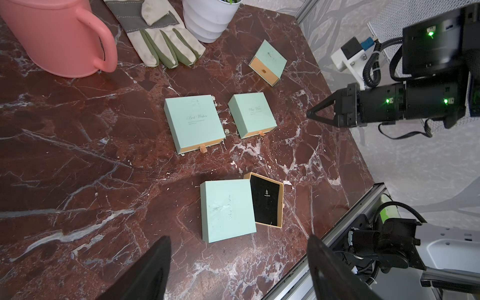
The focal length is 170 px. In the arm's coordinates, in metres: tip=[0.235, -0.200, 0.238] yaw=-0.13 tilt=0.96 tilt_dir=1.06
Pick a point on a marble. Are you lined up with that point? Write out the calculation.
Marble: at (100, 190)
Where the gripper would land if it went straight down: (175, 231)
Error right in the picture ≈ -0.114 m
Error up in the picture ≈ 0.056 m
Picture right, in the arm's axes = (cos(yaw), sin(yaw)) = (cos(-0.13), sin(-0.13)) = (0.992, -0.130)
Picture up, in the arm's axes = (-sin(yaw), cos(yaw)) = (0.130, 0.992)
Move = error right · picture right + error up · picture up = -0.114 · (0.992, -0.130) + 0.056 · (0.130, 0.992) = (-0.106, 0.070) m
New position = tip + move = (0.235, -0.200) + (-0.106, 0.070) = (0.129, -0.130) m
Distance to move = √((-0.106)² + 0.070²) = 0.127 m
Lined up (within 0.02 m)? 0.127 ≥ 0.02, so no
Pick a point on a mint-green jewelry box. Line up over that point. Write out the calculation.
Mint-green jewelry box: at (225, 196)
Where the gripper would land if it went straight down: (175, 231)
Error right in the picture ≈ 0.075 m
Error up in the picture ≈ 0.054 m
Picture right, in the arm's axes = (cos(yaw), sin(yaw)) = (cos(-0.13), sin(-0.13)) = (0.992, -0.130)
Picture up, in the arm's axes = (-sin(yaw), cos(yaw)) = (0.130, 0.992)
Move = error right · picture right + error up · picture up = 0.075 · (0.992, -0.130) + 0.054 · (0.130, 0.992) = (0.081, 0.044) m
New position = tip + move = (0.235, -0.200) + (0.081, 0.044) = (0.316, -0.156) m
Distance to move = √(0.081² + 0.044²) = 0.092 m
Lined up before the move (within 0.02 m)? 0.092 ≥ 0.02, so no
